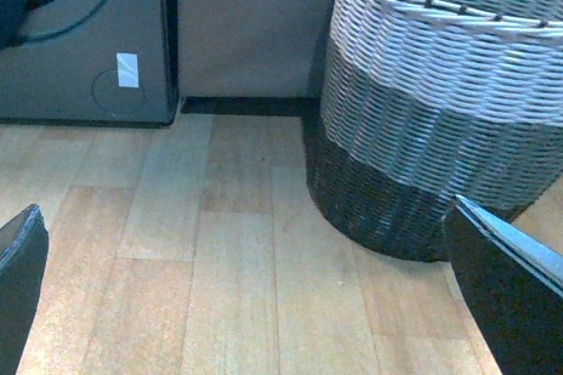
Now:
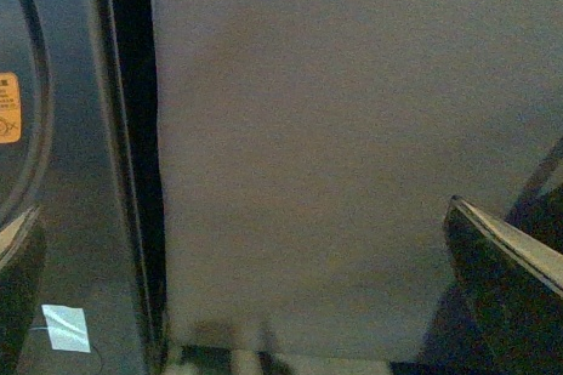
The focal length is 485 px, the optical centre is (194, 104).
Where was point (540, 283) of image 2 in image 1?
on the gripper
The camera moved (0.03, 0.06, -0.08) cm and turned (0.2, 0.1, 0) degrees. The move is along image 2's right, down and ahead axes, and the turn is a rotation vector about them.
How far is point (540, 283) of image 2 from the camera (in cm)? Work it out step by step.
Same point in image 1: it moves with the camera, so can't triangulate
Estimated depth ≈ 7.4 cm
